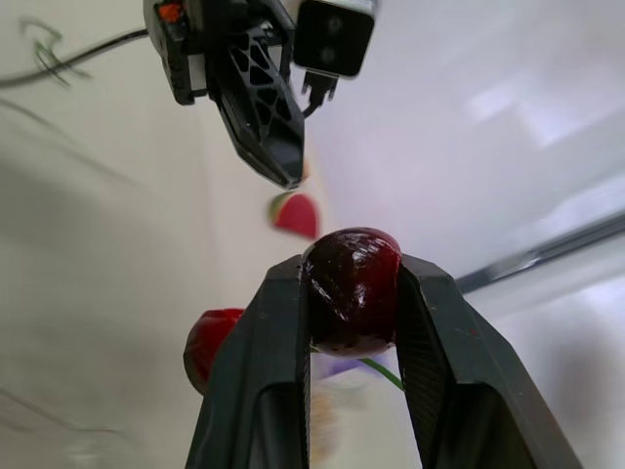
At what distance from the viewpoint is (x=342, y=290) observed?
0.085 m

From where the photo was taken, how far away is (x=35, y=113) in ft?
0.999

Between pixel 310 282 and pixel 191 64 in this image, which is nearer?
pixel 310 282

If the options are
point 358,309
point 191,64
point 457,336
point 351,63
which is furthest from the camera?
point 351,63

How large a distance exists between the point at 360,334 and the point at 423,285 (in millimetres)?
19

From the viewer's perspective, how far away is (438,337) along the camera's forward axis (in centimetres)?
6.4

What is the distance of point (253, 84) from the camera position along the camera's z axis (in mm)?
168

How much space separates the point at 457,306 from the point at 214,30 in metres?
0.157

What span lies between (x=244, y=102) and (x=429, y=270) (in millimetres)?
112

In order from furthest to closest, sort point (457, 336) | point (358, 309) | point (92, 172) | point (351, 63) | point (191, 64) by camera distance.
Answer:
point (92, 172), point (351, 63), point (191, 64), point (358, 309), point (457, 336)

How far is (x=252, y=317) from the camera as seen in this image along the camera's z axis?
2.72 inches

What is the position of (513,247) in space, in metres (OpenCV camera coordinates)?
(0.410, 0.021, 0.780)

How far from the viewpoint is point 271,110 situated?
156mm

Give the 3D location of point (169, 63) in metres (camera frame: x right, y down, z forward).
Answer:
(-0.064, -0.078, 0.172)

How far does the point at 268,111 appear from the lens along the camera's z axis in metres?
0.156

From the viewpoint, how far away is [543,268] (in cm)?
75.6

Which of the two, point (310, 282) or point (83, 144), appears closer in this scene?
point (310, 282)

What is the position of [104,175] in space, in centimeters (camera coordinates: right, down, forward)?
(-18.3, -5.5, 33.8)

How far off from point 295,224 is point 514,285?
0.480 meters

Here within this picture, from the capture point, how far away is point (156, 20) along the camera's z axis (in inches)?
6.74

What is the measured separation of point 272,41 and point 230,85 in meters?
0.036

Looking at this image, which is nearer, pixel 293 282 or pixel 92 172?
pixel 293 282
